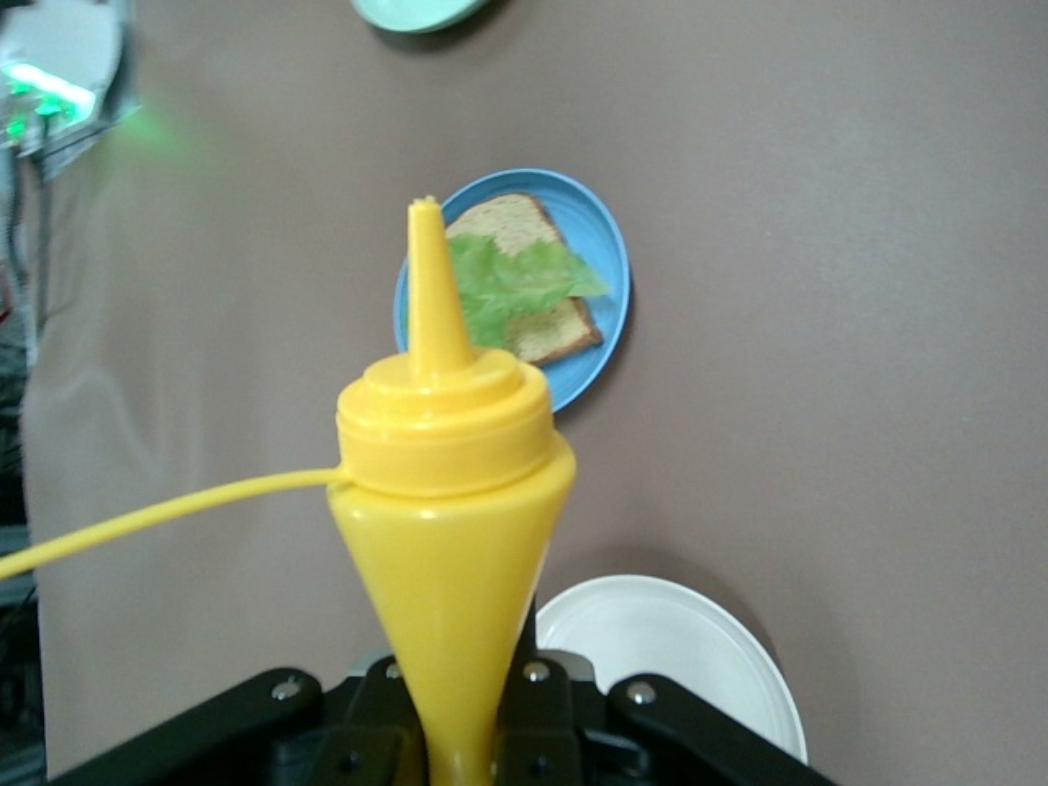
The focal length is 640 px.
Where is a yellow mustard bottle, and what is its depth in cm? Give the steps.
Position in the image: (456, 459)
Opposite edges: (342, 467), (553, 525)
Span in pixels = sqrt((553 - 342)**2 + (525 - 467)**2) = 219 px
Physical span ~ 3.7 cm
Distance = focal length * physical span / span in pixels = 640 * 3.7 / 219 = 10.8 cm
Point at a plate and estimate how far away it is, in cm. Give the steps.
Position in the image: (631, 623)
Opposite edges: (545, 605), (788, 689)
Span in pixels = sqrt((788 - 545)**2 + (689 - 605)**2) = 257 px
Physical span ~ 15.7 cm
Distance = focal length * physical span / span in pixels = 640 * 15.7 / 257 = 39.1 cm
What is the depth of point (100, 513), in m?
0.697
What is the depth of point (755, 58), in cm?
43.0
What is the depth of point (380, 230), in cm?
55.9
